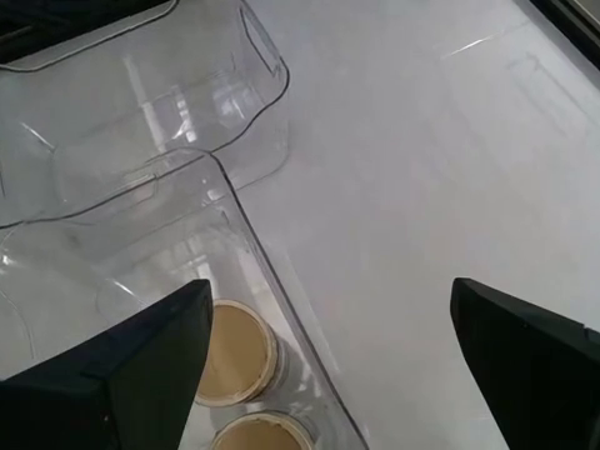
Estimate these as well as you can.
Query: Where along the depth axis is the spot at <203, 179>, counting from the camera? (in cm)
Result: 40.4 centimeters
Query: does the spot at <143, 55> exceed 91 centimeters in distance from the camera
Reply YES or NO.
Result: NO
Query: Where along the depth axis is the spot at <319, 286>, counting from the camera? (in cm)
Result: 35.3 centimeters
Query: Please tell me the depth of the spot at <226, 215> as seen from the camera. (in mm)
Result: 386 millimeters
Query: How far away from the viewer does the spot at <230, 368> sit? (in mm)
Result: 227 millimeters
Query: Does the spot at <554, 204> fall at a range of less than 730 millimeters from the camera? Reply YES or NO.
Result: YES
